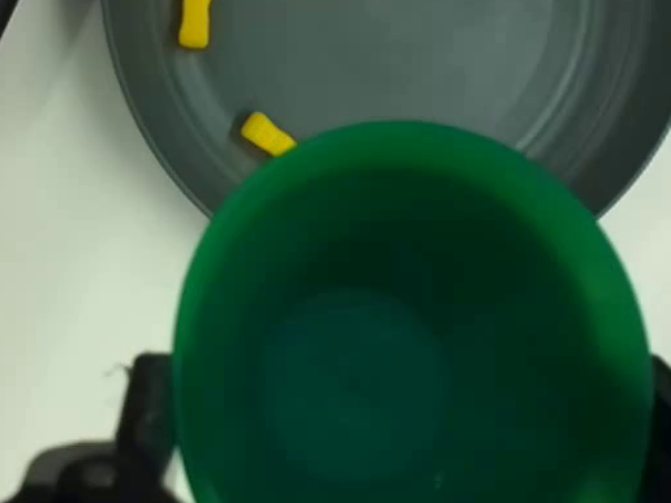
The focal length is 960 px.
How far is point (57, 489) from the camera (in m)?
0.117
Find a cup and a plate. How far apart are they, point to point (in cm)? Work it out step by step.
Cup: at (412, 378), depth ≈ 18.5 cm
Plate: at (478, 25), depth ≈ 41.6 cm
Offset across the image ≈ 15.1 cm
Depth offset = 41.6 − 18.5 = 23.1 cm
Distance = √(offset across the image² + depth offset²) = √(15.1² + 23.1²) = 27.6 cm
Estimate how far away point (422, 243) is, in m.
0.172
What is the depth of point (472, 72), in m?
0.418
